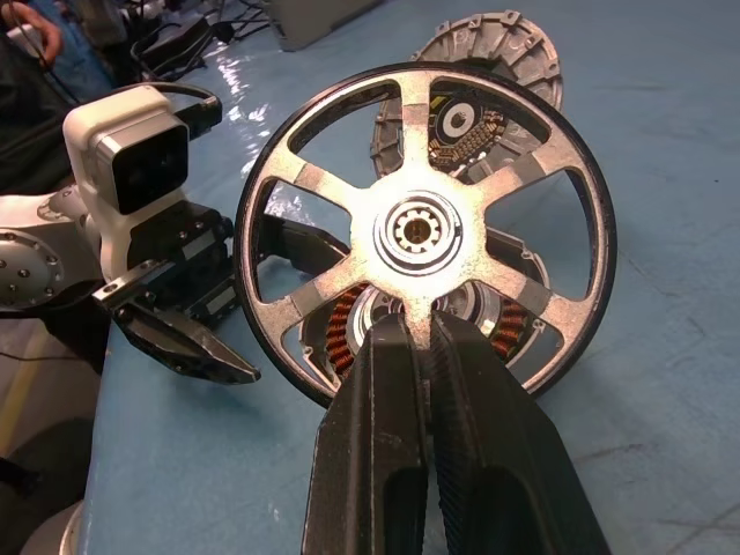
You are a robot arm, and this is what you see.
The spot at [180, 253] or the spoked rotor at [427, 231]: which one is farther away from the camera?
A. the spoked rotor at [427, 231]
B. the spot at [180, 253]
B.

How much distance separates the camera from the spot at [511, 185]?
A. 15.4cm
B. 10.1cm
B.

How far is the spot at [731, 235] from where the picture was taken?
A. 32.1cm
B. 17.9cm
B.

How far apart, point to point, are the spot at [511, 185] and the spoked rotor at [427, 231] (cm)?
2.1cm

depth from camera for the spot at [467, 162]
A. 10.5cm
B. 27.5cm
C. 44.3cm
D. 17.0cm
D.

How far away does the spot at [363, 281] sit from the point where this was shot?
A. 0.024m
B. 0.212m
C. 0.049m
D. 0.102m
D.

